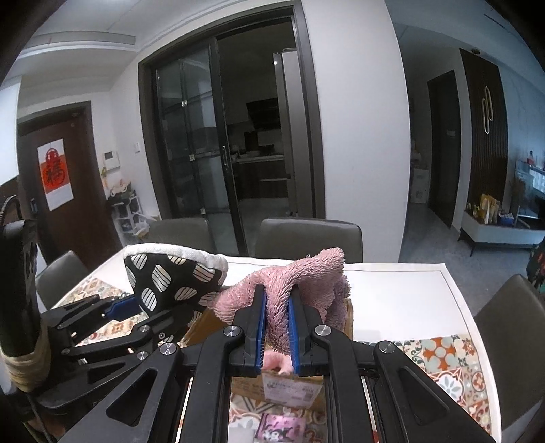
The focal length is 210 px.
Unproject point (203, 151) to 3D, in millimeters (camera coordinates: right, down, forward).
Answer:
(-591, -688, 1569)

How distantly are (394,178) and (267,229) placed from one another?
967 mm

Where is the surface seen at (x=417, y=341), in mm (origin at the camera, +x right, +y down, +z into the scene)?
(303, 227, 329)

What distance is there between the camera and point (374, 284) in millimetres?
522

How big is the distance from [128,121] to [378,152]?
2.180 m

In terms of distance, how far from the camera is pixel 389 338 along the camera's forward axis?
1.177ft

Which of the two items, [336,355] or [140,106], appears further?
[140,106]

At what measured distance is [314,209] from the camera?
148.7cm

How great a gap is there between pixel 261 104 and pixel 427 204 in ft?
10.554

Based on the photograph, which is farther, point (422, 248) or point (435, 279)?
point (422, 248)

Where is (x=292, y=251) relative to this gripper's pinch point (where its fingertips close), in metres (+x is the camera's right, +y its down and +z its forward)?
(0.056, 0.018, 0.566)

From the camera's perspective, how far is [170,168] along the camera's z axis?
1.721m

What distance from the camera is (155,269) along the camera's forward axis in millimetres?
129

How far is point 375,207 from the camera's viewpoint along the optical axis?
1.286m

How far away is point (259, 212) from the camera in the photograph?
10.037 ft

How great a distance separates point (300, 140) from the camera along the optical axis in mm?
1371

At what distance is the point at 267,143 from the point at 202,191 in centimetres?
216.2

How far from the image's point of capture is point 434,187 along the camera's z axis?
250.1 cm

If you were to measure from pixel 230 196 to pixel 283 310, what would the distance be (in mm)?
1625

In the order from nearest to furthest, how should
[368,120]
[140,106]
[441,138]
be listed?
[368,120], [140,106], [441,138]

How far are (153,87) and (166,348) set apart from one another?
7.209 feet

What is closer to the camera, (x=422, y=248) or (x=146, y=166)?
(x=146, y=166)

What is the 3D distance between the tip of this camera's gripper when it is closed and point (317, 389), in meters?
0.168

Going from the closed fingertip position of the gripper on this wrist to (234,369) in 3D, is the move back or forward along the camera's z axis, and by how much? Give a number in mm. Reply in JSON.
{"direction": "back", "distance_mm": 64}

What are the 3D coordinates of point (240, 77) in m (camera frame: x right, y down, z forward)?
(-0.582, -2.655, 2.788)

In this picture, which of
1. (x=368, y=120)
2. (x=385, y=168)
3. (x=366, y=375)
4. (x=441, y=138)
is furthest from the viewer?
(x=441, y=138)

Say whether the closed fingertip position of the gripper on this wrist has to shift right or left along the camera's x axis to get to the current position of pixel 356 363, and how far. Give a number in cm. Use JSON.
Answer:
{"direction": "right", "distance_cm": 2.7}
